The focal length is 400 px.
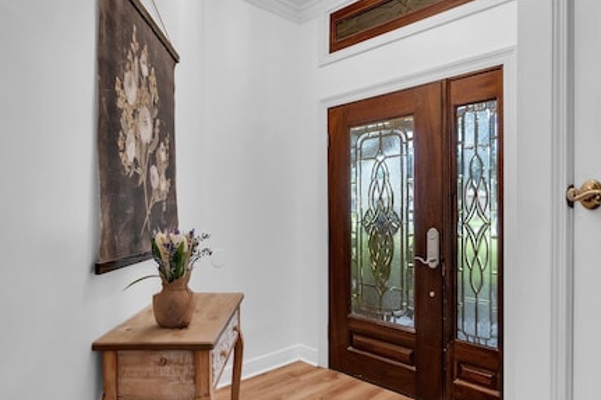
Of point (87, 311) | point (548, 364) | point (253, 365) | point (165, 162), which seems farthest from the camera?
point (253, 365)

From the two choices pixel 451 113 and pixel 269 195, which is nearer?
pixel 451 113

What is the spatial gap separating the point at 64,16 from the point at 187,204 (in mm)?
1280

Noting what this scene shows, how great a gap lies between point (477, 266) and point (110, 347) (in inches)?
75.7

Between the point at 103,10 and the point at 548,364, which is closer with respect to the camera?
the point at 548,364

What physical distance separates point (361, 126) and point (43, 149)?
2217 mm

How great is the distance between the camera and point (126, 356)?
1183 mm

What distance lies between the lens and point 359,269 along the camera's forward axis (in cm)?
286

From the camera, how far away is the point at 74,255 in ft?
3.55

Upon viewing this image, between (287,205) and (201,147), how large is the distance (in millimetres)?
853

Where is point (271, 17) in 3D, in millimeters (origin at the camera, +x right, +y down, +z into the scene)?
(-229, -1374, 3053)

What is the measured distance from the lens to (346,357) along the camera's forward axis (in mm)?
2867

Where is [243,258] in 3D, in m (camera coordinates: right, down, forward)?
(-0.41, 0.41, 2.77)

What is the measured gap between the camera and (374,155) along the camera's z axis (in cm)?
279

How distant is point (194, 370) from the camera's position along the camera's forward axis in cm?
117

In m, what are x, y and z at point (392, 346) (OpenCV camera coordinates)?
(0.60, 0.97, 2.64)

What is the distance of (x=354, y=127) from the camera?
2902 millimetres

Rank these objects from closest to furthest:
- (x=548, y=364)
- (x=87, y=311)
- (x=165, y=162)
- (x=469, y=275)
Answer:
(x=548, y=364)
(x=87, y=311)
(x=165, y=162)
(x=469, y=275)

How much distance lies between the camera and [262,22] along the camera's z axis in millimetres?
2995

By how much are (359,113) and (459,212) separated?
0.99m

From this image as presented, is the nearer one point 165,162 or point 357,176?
point 165,162

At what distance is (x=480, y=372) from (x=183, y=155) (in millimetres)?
2036

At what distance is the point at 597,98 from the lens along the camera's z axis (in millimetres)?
883
